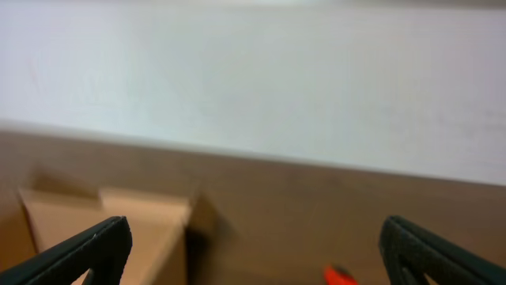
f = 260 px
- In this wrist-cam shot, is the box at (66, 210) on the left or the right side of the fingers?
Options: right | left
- left
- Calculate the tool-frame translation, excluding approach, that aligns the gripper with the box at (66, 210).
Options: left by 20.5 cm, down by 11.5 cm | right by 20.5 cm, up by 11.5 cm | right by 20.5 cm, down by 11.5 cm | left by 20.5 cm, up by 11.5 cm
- left by 20.5 cm, down by 11.5 cm
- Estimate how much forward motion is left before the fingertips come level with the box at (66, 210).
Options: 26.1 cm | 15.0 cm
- 15.0 cm
